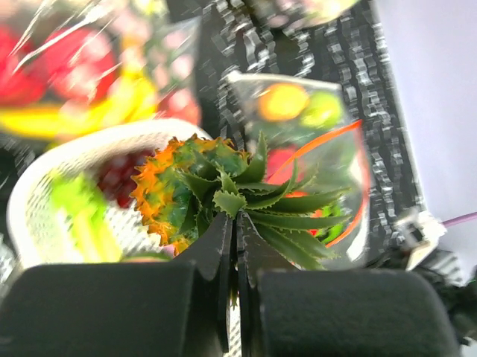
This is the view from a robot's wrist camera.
Operator: Would the red fruit at (x=80, y=61) appear on the right or left if this photo were shown unmirrored?
Robot: Left.
Operator: Someone faces the lens and wants the green round fruit at (x=323, y=111). Starting from the red fruit at (x=80, y=61), which way should they reach, their left or right?
Robot: Left.
Operator: From the viewpoint of someone looking out from the camera, is the green round fruit at (x=323, y=111) on their left or right?
Robot: Right.
